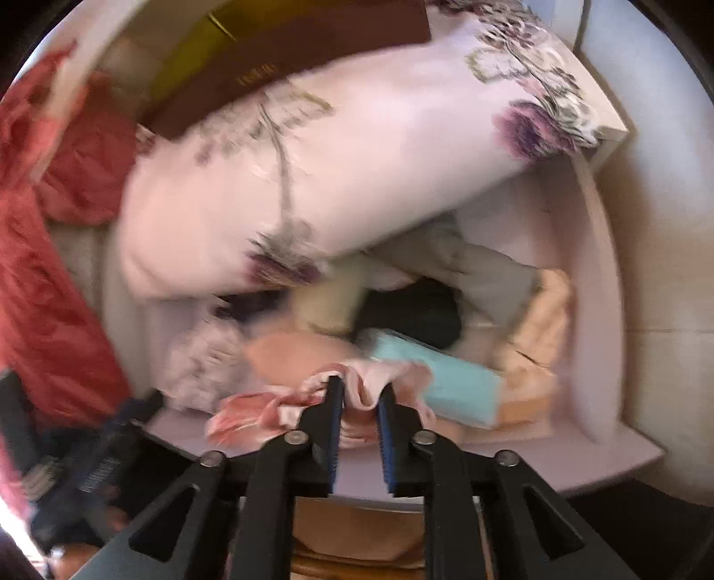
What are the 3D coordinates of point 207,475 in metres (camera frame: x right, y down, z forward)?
(-0.042, 0.051, 0.060)

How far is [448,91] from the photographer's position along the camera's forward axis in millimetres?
116

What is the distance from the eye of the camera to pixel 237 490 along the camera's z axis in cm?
6.4

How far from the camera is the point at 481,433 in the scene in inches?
8.11

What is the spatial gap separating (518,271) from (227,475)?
0.786 ft

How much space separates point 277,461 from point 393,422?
0.043 m

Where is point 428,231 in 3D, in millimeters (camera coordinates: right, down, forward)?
(66, -61, 219)

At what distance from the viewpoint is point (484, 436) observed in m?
0.205

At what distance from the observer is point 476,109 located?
0.114 metres

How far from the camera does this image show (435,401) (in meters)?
0.190

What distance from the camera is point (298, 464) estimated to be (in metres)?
0.071

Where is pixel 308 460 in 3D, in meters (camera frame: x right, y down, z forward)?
(-0.013, 0.048, 0.073)

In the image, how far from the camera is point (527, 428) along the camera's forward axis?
19.4 cm

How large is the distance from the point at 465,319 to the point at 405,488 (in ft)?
0.600

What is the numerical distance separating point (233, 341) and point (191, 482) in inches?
10.51

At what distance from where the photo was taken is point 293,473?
68 millimetres
